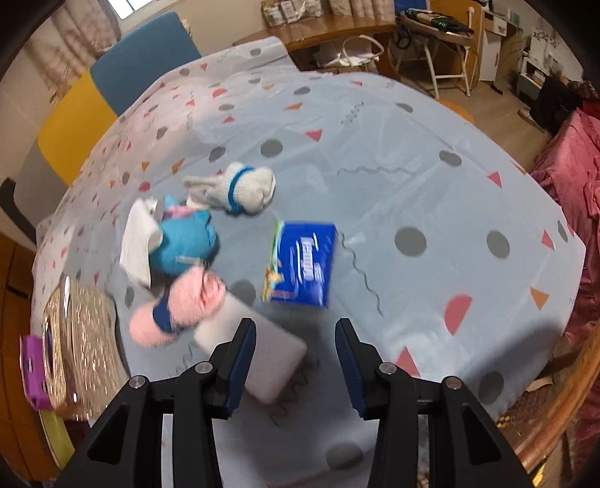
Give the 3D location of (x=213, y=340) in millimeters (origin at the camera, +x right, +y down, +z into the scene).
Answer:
(-73, 70, 189)

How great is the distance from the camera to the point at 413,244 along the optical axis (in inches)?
7.55

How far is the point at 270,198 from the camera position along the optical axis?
24.4 centimetres

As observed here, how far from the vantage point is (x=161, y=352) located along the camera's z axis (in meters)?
0.217

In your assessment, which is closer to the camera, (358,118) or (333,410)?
(333,410)

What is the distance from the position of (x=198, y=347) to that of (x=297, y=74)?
54.7 centimetres

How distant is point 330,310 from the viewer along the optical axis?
19.1cm

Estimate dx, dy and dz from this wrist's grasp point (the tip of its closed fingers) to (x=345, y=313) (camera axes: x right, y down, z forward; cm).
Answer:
(4.1, 0.7, 5.7)

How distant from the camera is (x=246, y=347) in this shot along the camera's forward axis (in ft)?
0.314

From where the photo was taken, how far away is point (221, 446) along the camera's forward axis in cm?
16.2

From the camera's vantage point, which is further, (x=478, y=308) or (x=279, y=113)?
(x=279, y=113)

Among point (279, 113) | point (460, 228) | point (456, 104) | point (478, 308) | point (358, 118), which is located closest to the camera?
point (478, 308)

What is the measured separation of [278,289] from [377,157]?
0.190 metres

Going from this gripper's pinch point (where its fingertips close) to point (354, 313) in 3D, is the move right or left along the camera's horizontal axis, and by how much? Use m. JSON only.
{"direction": "right", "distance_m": 0.049}

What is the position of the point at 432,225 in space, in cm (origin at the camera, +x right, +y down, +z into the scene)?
(13.3, -3.5, 19.3)

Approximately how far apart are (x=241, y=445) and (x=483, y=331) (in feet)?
0.787

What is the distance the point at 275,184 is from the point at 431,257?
0.591 feet

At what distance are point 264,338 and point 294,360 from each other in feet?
0.100

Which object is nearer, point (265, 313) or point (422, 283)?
point (422, 283)

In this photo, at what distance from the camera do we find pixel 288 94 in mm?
341

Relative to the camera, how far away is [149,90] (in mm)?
449

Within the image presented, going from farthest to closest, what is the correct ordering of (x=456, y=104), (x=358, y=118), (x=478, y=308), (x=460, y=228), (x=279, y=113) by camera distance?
(x=456, y=104) → (x=279, y=113) → (x=358, y=118) → (x=460, y=228) → (x=478, y=308)

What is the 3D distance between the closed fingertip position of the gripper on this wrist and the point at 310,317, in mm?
66

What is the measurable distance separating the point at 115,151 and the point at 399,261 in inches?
29.40

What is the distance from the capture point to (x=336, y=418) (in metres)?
0.153

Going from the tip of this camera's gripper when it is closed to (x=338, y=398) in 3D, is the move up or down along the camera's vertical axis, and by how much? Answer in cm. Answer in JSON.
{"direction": "down", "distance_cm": 7.3}

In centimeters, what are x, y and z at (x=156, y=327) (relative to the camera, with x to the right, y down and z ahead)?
(-13.8, 6.5, 19.3)
